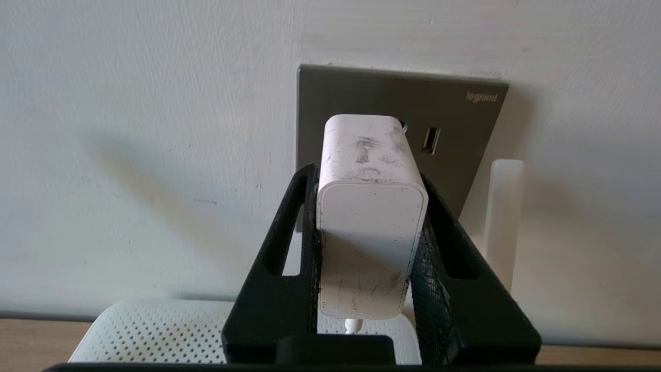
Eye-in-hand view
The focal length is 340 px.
1. I'd like the real length of the white adapter, please. (in cm)
7.4 cm
2. what's the real distance the dark grey wall socket to the white router
(in cm)
21.0 cm
3. Which is more close to camera, the white router or the dark grey wall socket?
the dark grey wall socket
4. How far should the jaws open to grab the white adapter, in cm?
3.1 cm
5. What's the camera's distance to the white adapter, in cm?
9.6 cm
